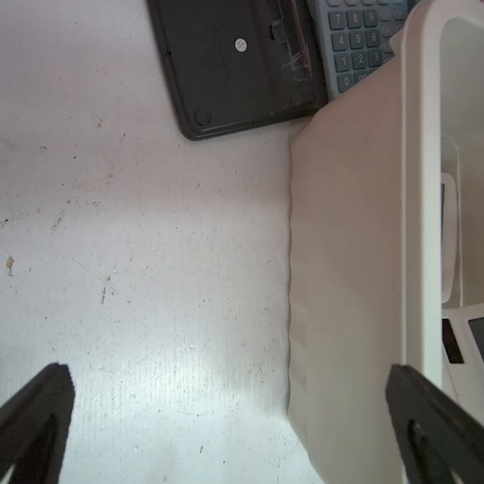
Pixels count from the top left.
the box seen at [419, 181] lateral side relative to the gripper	Right
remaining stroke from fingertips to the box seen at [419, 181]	6.4 centimeters
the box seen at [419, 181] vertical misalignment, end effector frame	Up by 3.9 centimeters
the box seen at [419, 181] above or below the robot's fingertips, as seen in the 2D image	Above
